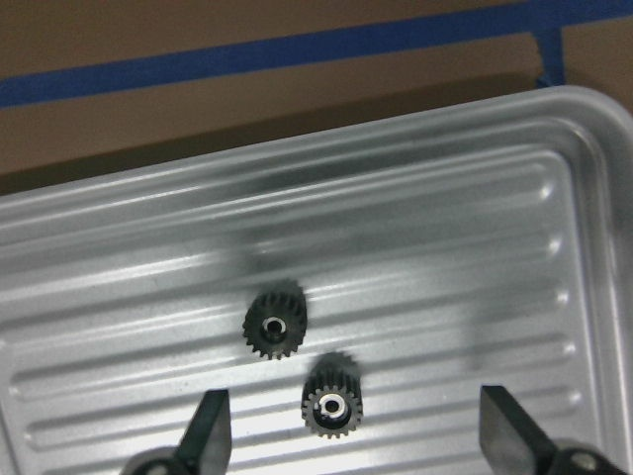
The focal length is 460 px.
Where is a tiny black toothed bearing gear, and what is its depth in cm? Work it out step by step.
Location: (275, 322)
Endpoints: (274, 287), (274, 356)
Size in the image = 356 − 287 = 69 px
True size ≈ 2.4 cm
Depth = focal length × true size / size in the image = 460 × 2.4 / 69 = 16.0 cm
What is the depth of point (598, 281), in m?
0.160
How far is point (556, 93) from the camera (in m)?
0.142
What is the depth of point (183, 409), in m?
0.170
